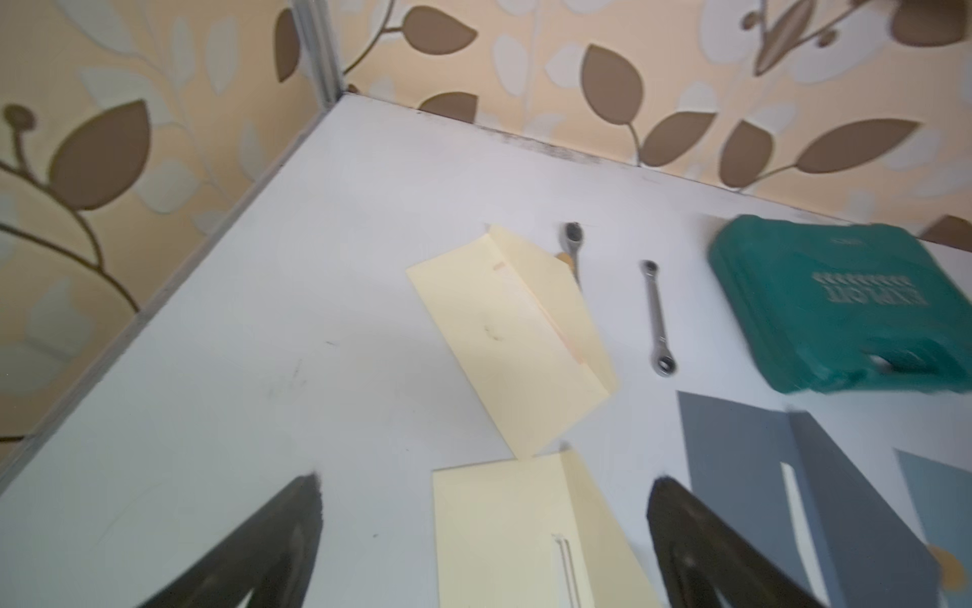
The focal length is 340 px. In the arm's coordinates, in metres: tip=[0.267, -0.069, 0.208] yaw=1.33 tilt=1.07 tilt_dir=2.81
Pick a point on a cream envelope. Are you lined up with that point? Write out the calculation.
Cream envelope: pixel (501, 294)
Where the gripper would land if lowered vertically: (444, 530)
Error right in the picture ≈ 0.049 m
Error up in the picture ≈ 0.207 m
Picture right, in the arm's axes = (cos(yaw), sin(yaw)) = (cos(1.33), sin(1.33)) = (0.238, 0.971)
Picture up, in the arm's axes = (-sin(yaw), cos(yaw)) = (-0.971, 0.238)
Move = error right × picture right + error up × picture up = 0.049 × (0.238, 0.971) + 0.207 × (-0.971, 0.238) = (-0.189, 0.097) m
Goal = tip + move = (0.267, -0.069) + (-0.189, 0.097) = (0.078, 0.028) m
Length of the move = √((-0.189)² + 0.097²) = 0.212 m
Lined up (within 0.02 m)? 0.212 ≥ 0.02, so no
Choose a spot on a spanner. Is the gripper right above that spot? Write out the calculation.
Spanner: pixel (663, 362)
Where the gripper would land if lowered vertically: (444, 530)
Error right in the picture ≈ 0.215 m
Error up in the picture ≈ 0.137 m
Picture right, in the arm's axes = (cos(yaw), sin(yaw)) = (cos(1.33), sin(1.33)) = (0.238, 0.971)
Picture up, in the arm's axes = (-sin(yaw), cos(yaw)) = (-0.971, 0.238)
Move = error right × picture right + error up × picture up = 0.215 × (0.238, 0.971) + 0.137 × (-0.971, 0.238) = (-0.082, 0.241) m
Goal = tip + move = (0.267, -0.069) + (-0.082, 0.241) = (0.185, 0.172) m
Length of the move = √((-0.082)² + 0.241²) = 0.255 m
Lined up (within 0.02 m)? 0.255 ≥ 0.02, so no
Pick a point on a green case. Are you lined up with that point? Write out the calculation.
Green case: pixel (852, 313)
Where the gripper would land if lowered vertically: (444, 530)
Error right in the picture ≈ 0.396 m
Error up in the picture ≈ 0.171 m
Picture right, in the arm's axes = (cos(yaw), sin(yaw)) = (cos(1.33), sin(1.33)) = (0.238, 0.971)
Picture up, in the arm's axes = (-sin(yaw), cos(yaw)) = (-0.971, 0.238)
Move = error right × picture right + error up × picture up = 0.396 × (0.238, 0.971) + 0.171 × (-0.971, 0.238) = (-0.072, 0.425) m
Goal = tip + move = (0.267, -0.069) + (-0.072, 0.425) = (0.195, 0.356) m
Length of the move = √((-0.072)² + 0.425²) = 0.431 m
Lined up (within 0.02 m)? 0.431 ≥ 0.02, so no
